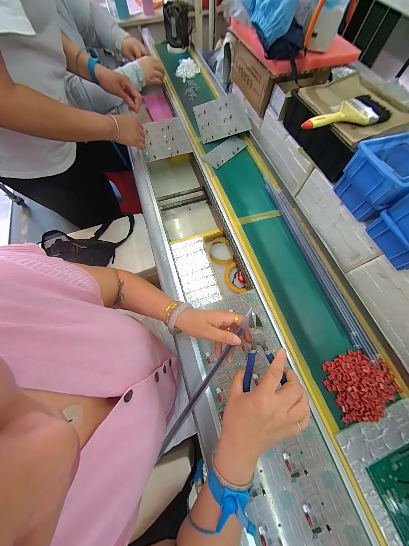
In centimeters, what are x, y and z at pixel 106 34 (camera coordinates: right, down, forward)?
(-47.3, -114.9, 86.6)

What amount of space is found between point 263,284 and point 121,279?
13.18 inches

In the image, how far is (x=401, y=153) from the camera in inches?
15.22

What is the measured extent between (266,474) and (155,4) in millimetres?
2158

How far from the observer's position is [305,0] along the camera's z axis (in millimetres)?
480

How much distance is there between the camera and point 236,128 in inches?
25.07

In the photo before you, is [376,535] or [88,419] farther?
[376,535]

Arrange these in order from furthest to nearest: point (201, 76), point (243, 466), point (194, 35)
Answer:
point (194, 35) → point (201, 76) → point (243, 466)

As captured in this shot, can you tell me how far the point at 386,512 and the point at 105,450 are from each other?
474 mm

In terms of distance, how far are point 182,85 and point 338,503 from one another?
1.37 m

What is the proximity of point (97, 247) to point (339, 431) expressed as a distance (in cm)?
87.7

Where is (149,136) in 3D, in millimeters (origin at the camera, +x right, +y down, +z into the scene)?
(-212, -528, 697)

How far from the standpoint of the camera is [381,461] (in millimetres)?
325

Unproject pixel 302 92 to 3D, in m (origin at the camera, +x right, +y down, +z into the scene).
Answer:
(0.266, -0.488, 0.487)

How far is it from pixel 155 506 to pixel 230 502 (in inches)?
15.74

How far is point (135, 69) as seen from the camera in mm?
734

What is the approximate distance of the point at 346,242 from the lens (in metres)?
0.49

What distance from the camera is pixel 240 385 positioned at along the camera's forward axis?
0.881ft

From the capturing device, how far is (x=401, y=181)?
0.33 metres

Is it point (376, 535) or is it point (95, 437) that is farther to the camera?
point (376, 535)

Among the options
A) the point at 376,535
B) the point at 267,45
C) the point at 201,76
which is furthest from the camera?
the point at 201,76

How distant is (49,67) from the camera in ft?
1.49

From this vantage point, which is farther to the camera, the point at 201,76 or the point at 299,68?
the point at 201,76
